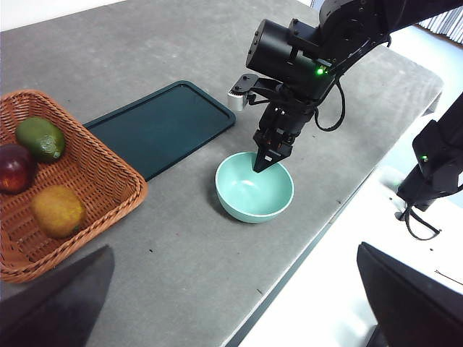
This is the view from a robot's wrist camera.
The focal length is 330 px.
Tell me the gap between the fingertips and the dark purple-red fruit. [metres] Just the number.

0.428

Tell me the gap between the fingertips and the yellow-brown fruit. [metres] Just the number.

0.362

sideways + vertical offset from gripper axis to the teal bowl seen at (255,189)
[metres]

right by 0.028, down by 0.142

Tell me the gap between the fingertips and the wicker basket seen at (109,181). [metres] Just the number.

0.401

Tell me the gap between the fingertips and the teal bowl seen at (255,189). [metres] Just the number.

0.417

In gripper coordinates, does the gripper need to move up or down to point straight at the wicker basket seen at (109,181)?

down

